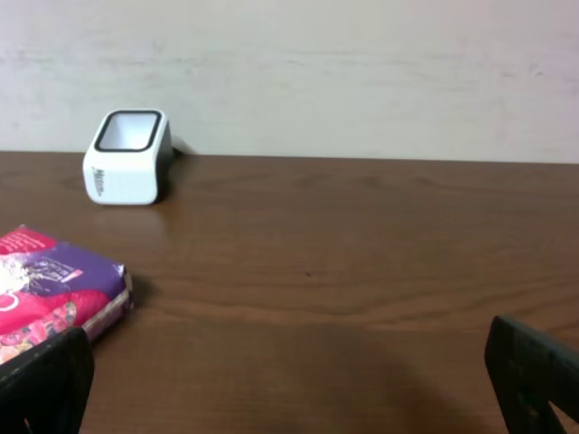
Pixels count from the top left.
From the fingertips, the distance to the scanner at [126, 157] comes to 423mm.
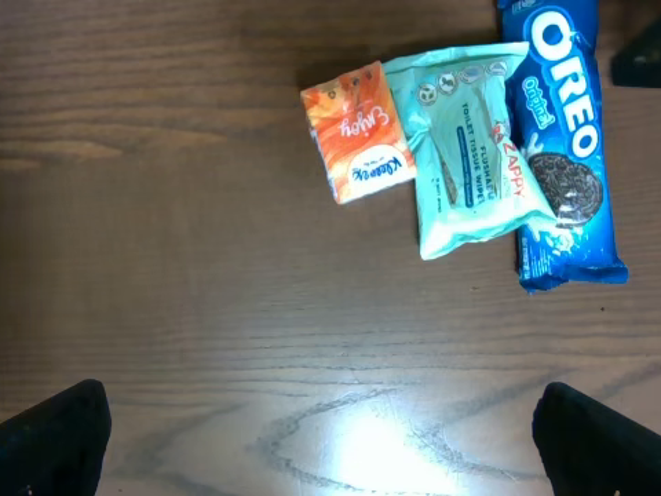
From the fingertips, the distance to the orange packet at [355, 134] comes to 205mm.
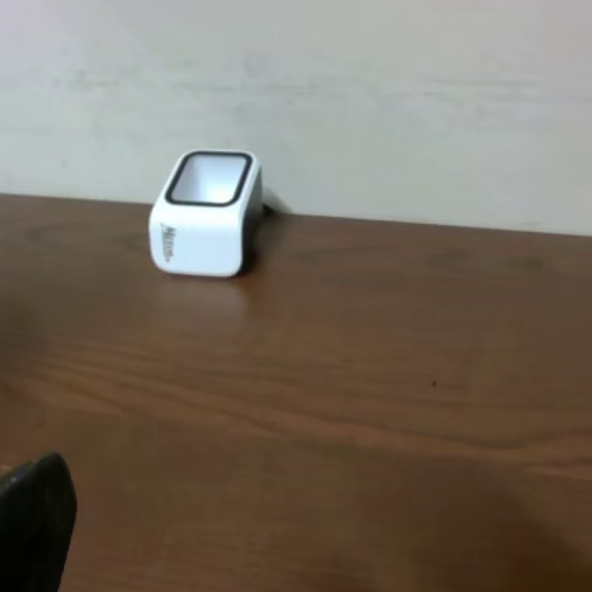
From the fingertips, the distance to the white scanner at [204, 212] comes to 408mm.
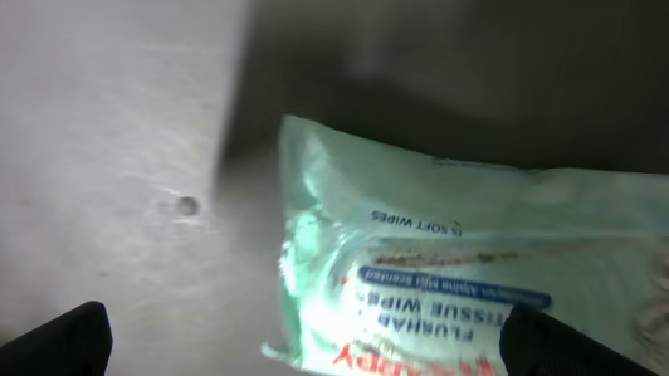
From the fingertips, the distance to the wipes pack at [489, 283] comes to 48mm.
